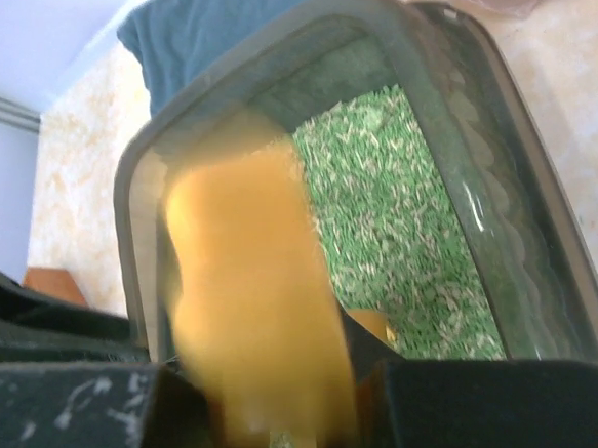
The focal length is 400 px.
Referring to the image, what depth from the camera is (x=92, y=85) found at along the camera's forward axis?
61.1 cm

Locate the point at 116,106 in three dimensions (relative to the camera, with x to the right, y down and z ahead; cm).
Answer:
(-24.6, -15.9, 54.7)

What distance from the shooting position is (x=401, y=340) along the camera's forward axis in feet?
0.744

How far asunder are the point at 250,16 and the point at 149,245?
0.220m

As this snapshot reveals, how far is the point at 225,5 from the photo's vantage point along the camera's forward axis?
0.375m

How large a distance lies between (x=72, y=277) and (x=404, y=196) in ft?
1.600

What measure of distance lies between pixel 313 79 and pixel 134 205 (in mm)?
145

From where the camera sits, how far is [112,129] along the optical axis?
1.786 ft

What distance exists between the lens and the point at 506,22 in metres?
0.237

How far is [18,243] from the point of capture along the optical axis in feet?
2.330

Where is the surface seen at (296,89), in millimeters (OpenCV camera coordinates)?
(-1, -89, 270)

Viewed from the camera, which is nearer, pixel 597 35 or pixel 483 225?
pixel 483 225

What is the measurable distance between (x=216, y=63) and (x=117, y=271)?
0.341 m

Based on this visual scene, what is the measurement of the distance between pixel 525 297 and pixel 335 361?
0.330ft

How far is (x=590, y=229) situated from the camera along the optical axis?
19.4 cm

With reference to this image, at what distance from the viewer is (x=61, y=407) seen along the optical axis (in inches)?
1.17

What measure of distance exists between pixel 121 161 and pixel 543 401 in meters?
0.277

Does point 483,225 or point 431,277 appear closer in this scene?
point 483,225

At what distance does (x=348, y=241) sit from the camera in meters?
0.252

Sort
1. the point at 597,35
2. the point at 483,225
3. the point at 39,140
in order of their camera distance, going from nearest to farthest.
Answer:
the point at 483,225 < the point at 597,35 < the point at 39,140

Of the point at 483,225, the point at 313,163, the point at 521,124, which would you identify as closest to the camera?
the point at 483,225

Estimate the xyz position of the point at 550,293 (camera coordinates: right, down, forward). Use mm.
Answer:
(89, 25, 138)

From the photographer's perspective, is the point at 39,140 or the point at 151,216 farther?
the point at 39,140
